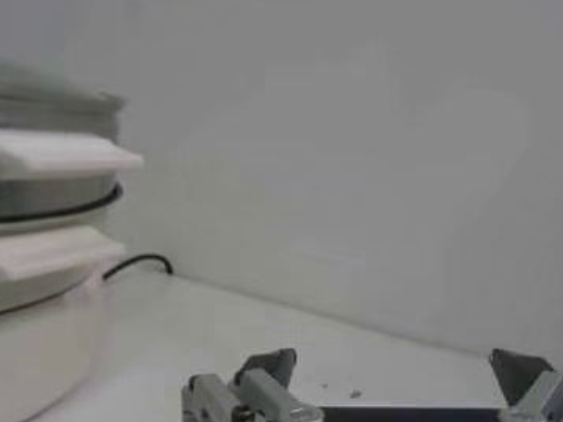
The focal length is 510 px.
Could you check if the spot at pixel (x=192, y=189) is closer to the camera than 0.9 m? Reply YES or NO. YES
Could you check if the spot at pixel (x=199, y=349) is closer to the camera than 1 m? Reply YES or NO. YES
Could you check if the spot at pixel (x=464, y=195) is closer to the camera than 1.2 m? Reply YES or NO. YES
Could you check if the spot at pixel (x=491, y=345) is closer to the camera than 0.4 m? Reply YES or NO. NO
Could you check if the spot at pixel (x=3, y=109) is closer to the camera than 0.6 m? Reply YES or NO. YES
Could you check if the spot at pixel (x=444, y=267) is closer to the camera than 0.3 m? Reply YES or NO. NO
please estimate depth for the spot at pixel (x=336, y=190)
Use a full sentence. The distance from the camera to the spot at pixel (x=336, y=190) is 0.592 m.
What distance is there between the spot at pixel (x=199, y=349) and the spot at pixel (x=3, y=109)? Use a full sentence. The straight-line distance between the spot at pixel (x=199, y=349) and the spot at pixel (x=3, y=109) is 0.284 m.
